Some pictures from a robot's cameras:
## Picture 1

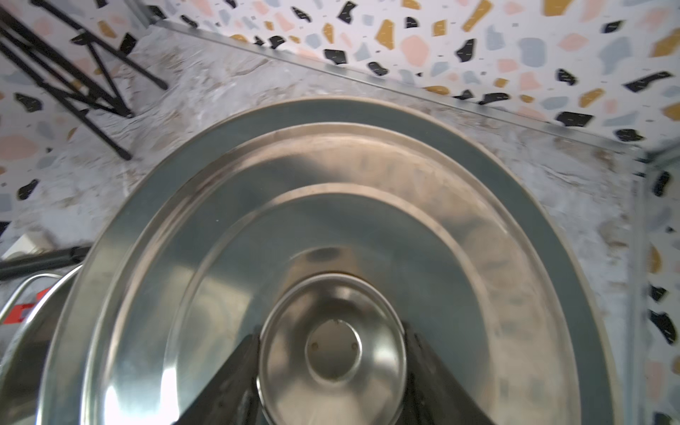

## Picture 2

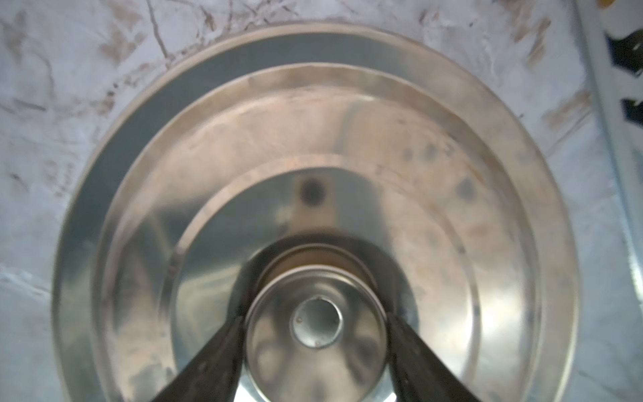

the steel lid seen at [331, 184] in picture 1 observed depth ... 12.7 centimetres
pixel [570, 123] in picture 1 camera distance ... 44.9 centimetres
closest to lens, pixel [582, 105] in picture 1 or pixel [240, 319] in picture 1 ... pixel [240, 319] in picture 1
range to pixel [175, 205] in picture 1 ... 12.7 centimetres
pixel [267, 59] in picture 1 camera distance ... 56.4 centimetres
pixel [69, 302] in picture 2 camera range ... 11.4 centimetres
